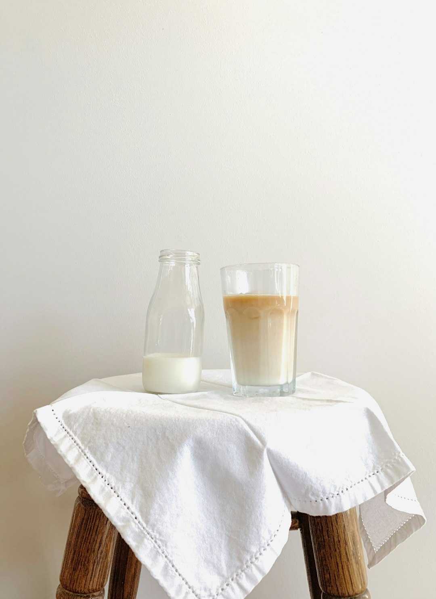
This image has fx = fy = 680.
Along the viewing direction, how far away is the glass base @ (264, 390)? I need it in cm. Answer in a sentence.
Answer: The camera is separated from the glass base @ (264, 390) by 70.9 cm.
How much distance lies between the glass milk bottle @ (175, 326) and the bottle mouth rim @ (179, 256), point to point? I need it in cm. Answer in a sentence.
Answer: Measured point to point, the glass milk bottle @ (175, 326) and the bottle mouth rim @ (179, 256) are 7.8 cm apart.
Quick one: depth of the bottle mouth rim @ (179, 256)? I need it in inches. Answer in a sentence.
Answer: The camera is separated from the bottle mouth rim @ (179, 256) by 29.6 in.
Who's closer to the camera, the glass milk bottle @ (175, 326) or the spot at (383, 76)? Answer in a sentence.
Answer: Comparing the glass milk bottle @ (175, 326) with the spot at (383, 76), the nearer to the camera is the glass milk bottle @ (175, 326).
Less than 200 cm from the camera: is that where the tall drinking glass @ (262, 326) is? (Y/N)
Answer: Y
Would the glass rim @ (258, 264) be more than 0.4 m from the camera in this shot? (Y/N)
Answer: Y
